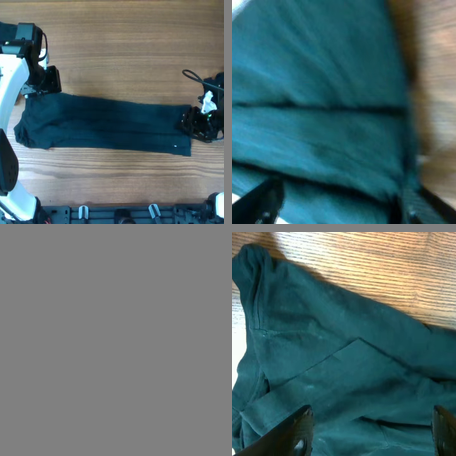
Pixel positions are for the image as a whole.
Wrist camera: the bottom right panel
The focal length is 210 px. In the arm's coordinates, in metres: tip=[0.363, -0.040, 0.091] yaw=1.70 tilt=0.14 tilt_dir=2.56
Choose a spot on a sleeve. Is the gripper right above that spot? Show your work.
Sleeve: at (254, 272)
Where the gripper would land: (364, 343)
Gap right in the image ≈ -0.082 m
Gap up in the image ≈ 0.060 m
Image right, in the arm's axes = (cos(yaw), sin(yaw)) = (cos(1.70), sin(1.70)) = (-0.129, 0.992)
Image up, in the arm's axes = (-sin(yaw), cos(yaw)) = (-0.992, -0.129)
Move = gap right · image right + gap up · image up = -0.082 · (-0.129, 0.992) + 0.060 · (-0.992, -0.129) = (-0.049, -0.089) m
Target = tip + move = (0.363, -0.040) + (-0.049, -0.089) = (0.314, -0.129) m
Distance to move = √((-0.049)² + (-0.089)²) = 0.102 m
Lined up (within 0.02 m)? 0.102 ≥ 0.02, so no
